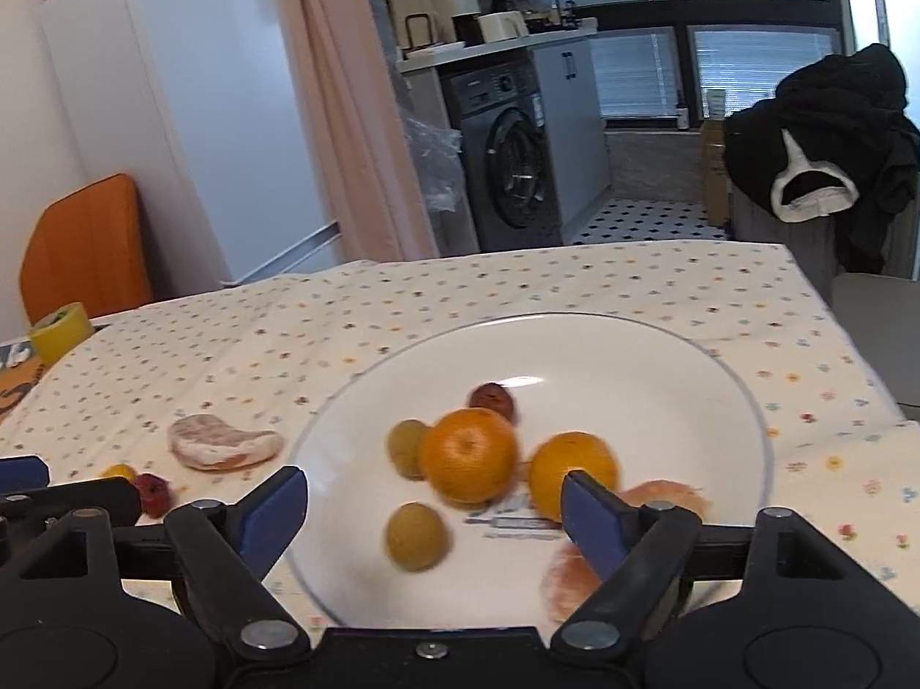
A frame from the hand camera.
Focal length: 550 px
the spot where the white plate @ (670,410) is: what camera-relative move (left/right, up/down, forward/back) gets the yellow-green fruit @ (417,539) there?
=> 11.8 centimetres right / 4.7 centimetres up / 3.0 centimetres forward
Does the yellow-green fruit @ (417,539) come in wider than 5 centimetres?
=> nope
